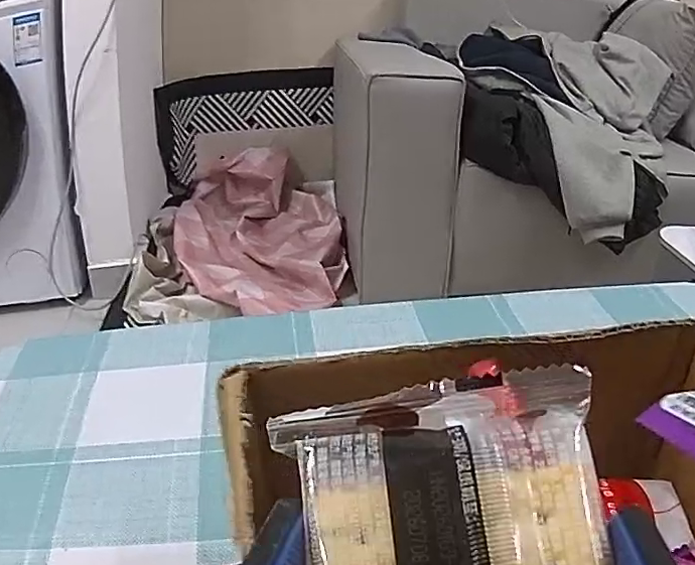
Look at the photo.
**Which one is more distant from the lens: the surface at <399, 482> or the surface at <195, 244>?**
the surface at <195, 244>

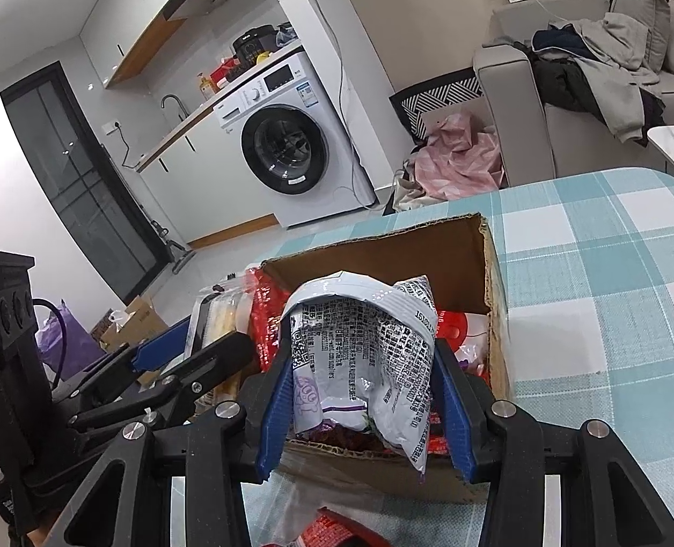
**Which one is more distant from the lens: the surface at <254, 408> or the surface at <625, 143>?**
the surface at <625, 143>

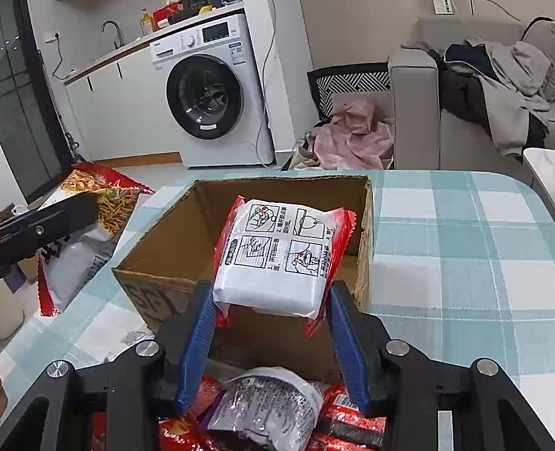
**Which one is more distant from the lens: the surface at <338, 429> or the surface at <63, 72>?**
the surface at <63, 72>

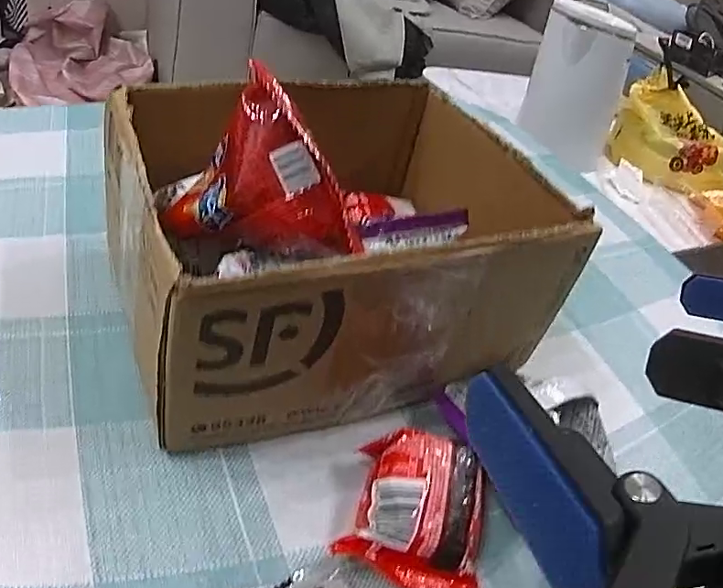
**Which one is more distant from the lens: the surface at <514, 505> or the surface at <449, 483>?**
the surface at <449, 483>

